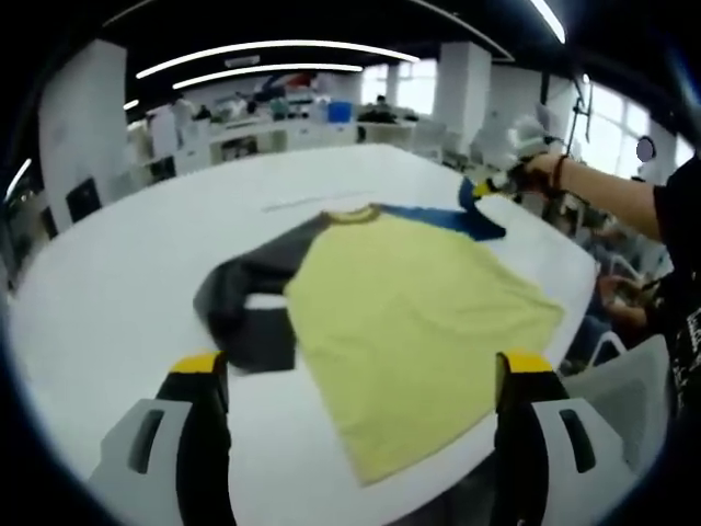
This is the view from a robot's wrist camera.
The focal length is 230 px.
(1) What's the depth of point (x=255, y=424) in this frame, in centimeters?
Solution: 16.0
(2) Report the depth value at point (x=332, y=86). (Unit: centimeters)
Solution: 489.2
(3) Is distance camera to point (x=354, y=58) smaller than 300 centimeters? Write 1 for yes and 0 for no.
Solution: 0
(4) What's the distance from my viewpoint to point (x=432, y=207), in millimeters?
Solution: 530
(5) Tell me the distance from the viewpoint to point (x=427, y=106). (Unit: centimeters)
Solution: 417.2
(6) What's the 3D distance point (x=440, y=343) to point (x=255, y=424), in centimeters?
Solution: 21.7
